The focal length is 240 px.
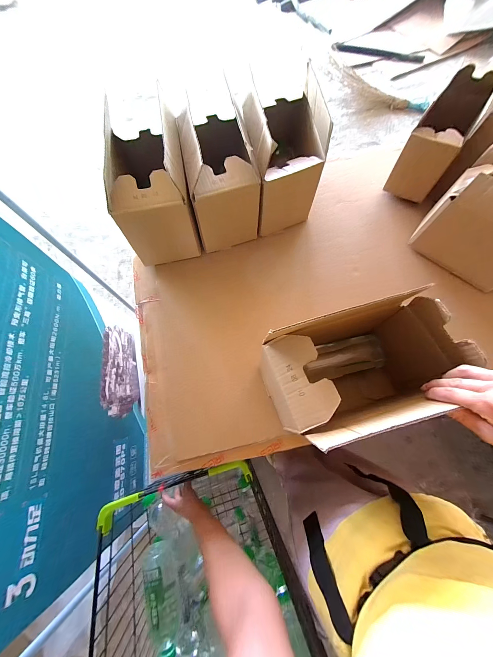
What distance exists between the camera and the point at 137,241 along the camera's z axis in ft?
1.574

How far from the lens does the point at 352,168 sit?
0.650m

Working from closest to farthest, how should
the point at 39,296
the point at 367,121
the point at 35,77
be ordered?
the point at 39,296 → the point at 35,77 → the point at 367,121

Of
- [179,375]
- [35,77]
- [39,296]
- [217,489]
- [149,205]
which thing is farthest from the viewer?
[35,77]

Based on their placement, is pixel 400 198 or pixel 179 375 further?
pixel 400 198

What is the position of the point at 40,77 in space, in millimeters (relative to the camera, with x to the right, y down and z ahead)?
(-1167, -1423, 1362)

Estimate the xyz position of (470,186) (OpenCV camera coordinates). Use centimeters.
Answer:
(40.2, -25.4, 43.2)

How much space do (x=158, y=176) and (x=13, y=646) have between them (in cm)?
89.4

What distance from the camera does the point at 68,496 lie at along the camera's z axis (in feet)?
1.974

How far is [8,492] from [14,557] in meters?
0.124

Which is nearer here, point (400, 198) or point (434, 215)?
point (434, 215)

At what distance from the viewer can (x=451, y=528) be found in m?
0.339

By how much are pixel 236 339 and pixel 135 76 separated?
2.294 metres

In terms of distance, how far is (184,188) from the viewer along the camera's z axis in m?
0.419

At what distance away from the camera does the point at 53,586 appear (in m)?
0.528

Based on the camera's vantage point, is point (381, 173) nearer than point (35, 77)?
Yes

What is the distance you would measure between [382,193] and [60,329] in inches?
35.69

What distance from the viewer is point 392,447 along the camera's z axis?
1250mm

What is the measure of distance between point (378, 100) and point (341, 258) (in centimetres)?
206.9

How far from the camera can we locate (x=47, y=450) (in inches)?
21.96

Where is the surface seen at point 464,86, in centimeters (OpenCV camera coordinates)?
(45.7, -50.8, 50.4)

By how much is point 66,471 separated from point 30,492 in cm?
9.9

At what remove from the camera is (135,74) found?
1.708 meters
